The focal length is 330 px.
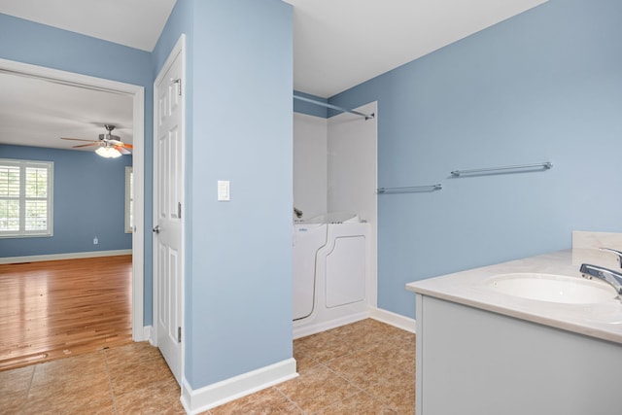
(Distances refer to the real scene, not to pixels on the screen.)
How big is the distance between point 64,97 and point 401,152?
151 inches

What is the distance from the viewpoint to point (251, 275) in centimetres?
189

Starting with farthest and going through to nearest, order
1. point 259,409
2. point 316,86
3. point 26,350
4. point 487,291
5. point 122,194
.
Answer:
1. point 122,194
2. point 316,86
3. point 26,350
4. point 259,409
5. point 487,291

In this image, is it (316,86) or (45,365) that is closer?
(45,365)

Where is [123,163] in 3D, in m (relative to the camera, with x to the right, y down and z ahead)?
(-4.33, -1.01, 7.58)

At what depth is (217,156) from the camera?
5.85ft

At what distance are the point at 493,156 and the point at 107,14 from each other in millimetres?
2755

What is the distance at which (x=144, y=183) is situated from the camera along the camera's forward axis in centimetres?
263

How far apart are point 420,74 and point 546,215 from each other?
1.48 m

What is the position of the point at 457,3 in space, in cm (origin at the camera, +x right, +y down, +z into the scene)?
(91, -127, 204)

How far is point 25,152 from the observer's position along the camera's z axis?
6.59 metres

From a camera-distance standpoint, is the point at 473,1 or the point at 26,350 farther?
the point at 26,350

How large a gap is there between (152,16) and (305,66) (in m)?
1.27

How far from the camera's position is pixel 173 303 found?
204cm

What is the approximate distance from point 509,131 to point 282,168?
60.7 inches

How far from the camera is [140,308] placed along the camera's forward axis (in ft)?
8.65

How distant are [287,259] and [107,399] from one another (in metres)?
1.23

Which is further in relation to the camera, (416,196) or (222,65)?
(416,196)

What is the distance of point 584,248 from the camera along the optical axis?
1.82m

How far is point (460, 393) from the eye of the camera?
2.93 ft

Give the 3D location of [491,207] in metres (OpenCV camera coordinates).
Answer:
(1.26, 0.00, 2.29)

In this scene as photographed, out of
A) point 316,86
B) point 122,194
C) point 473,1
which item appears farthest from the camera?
point 122,194

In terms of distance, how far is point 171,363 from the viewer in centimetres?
208
